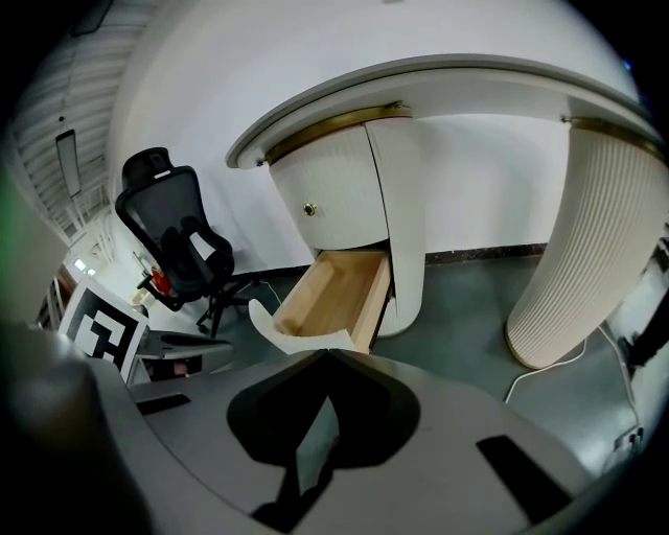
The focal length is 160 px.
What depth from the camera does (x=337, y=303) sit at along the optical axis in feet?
1.497

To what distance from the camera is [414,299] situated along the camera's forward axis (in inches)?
19.74

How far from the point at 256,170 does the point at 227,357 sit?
34.70 inches

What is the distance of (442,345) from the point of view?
1.626 feet

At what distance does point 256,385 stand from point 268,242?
3.549ft

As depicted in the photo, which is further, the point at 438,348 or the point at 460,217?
the point at 460,217

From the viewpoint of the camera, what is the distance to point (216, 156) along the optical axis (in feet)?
2.174

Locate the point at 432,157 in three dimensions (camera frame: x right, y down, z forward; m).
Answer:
(0.390, -0.450, 0.482)

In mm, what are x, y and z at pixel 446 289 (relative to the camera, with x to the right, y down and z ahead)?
(532, 87, 645)

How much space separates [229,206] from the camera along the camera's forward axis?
2.922ft

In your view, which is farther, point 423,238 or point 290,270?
point 290,270

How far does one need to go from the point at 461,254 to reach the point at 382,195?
0.724 m

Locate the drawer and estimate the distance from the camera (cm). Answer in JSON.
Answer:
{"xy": [337, 292], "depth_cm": 48.9}

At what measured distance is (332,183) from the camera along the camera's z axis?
25.2cm

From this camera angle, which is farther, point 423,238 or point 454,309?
point 454,309

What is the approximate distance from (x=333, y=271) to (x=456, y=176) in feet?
2.084

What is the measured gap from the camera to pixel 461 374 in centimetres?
39.2

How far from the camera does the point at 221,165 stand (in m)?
0.703
